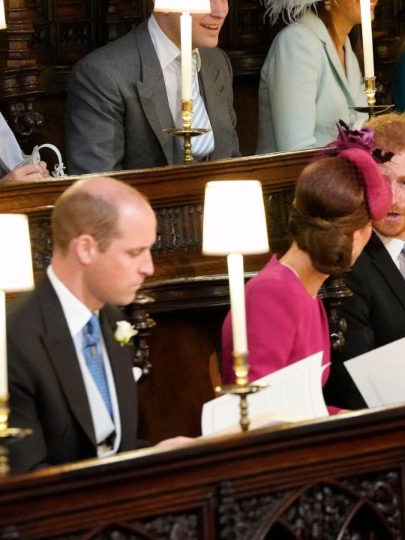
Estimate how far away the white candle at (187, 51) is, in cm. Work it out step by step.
Opposite edges: (186, 12), (186, 101)
Physical size ≈ 27.0 cm
Apparent size = 101 − 12 = 89 px
Focal length ≈ 2840 px
Depth = focal length × physical size / apparent size = 2840 × 27.0 / 89 = 861.6 cm
